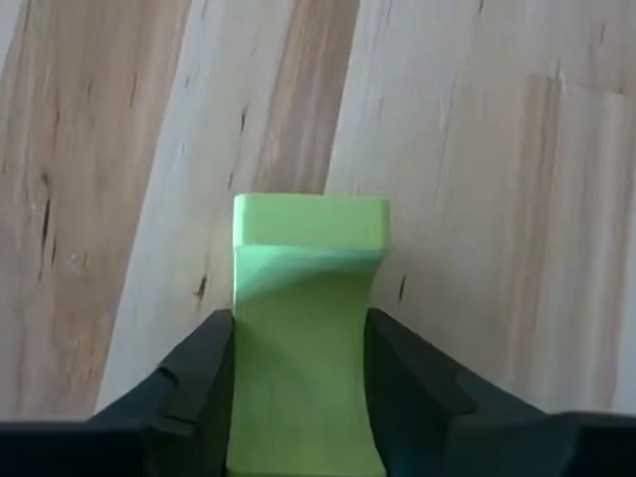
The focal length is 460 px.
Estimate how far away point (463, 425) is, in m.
0.06
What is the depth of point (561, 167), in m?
0.12
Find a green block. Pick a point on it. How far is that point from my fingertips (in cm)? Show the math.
Where the fingertips would meet: pixel (298, 335), depth ≈ 11.0 cm
Green block: pixel (310, 239), depth ≈ 9.0 cm
Ahead = object depth - fingertip depth = 9.0 - 11.0 = -2.0 cm
Right of the fingertips ≈ 0.1 cm
Down from the fingertips ≈ -2.2 cm
Straight-line distance = √(ahead² + right² + down²) = √((-2.0)² + 0.1² + (-2.2)²) = 3.0 cm
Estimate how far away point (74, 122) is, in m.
0.12
